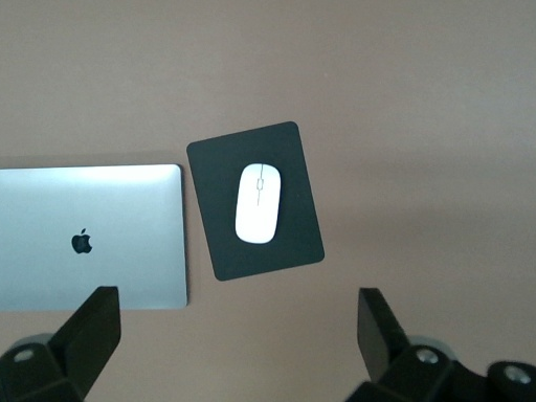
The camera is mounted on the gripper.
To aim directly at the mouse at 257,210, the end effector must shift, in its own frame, down.
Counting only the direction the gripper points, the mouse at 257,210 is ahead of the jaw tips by 0.399 m.
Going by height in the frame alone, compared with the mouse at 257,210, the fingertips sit lower.
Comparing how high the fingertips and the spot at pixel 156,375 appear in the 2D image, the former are higher.
